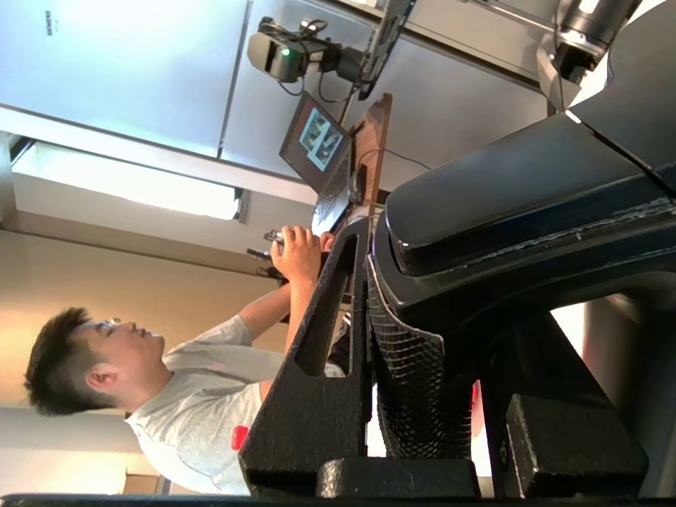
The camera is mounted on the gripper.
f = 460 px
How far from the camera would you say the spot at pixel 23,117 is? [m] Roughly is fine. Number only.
1.5
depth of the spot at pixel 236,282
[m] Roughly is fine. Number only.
3.2
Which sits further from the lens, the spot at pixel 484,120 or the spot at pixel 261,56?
spot at pixel 484,120
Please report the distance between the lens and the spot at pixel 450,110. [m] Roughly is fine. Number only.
1.5
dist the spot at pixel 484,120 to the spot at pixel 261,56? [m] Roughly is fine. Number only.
0.9
